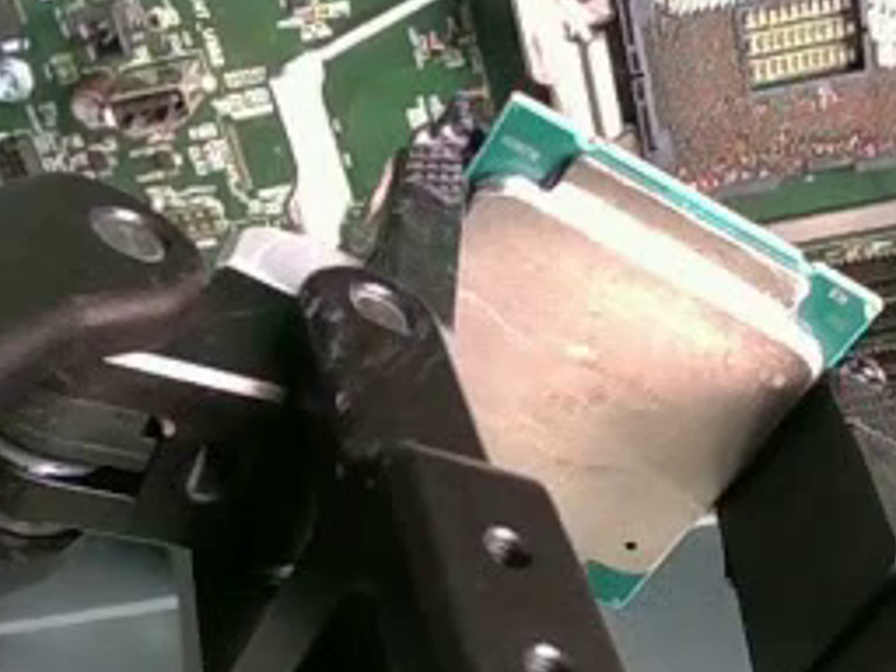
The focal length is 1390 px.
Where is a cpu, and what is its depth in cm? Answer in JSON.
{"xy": [645, 348], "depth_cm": 14.3}
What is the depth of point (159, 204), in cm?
25.2
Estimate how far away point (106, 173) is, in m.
0.25
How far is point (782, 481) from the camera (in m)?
0.14
